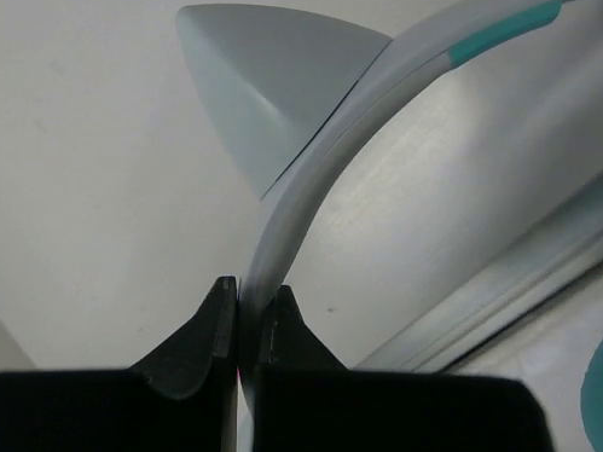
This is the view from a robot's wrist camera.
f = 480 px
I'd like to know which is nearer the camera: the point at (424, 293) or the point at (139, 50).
The point at (424, 293) and the point at (139, 50) differ in depth, and the closer of them is the point at (424, 293).

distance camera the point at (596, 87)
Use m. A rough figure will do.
The point at (596, 87) lies at roughly 0.26 meters from the camera.

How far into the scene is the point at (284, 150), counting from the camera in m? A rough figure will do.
Measured from the camera, the point at (284, 150) is 0.10 meters away.

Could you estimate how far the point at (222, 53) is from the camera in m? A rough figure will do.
The point at (222, 53) has a depth from the camera of 0.10 meters.

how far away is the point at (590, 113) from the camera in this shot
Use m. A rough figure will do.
The point at (590, 113) sits 0.26 meters from the camera.

